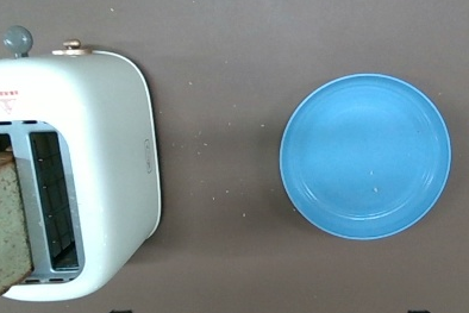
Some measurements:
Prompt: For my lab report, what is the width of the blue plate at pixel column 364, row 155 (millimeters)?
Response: 198 mm.

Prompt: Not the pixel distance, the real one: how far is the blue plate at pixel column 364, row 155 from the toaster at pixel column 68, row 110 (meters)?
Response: 0.320 m.

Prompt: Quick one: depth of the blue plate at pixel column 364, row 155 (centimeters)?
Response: 55.1 cm.

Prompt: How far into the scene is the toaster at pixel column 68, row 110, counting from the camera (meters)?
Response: 0.387 m.

